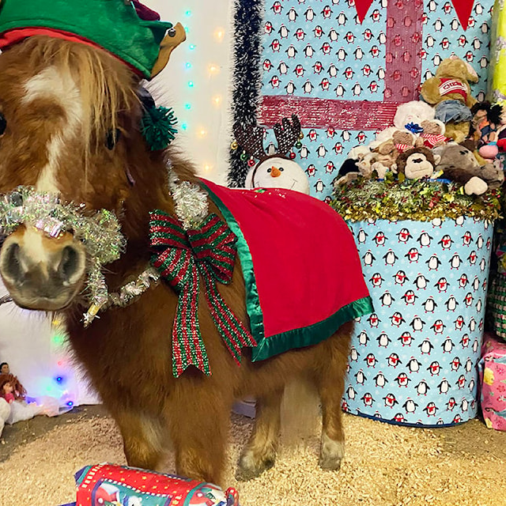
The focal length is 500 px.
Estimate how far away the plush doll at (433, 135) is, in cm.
201.6
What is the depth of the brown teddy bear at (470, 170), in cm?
181.1
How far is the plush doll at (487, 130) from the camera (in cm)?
205.1
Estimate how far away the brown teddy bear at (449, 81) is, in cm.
211.3
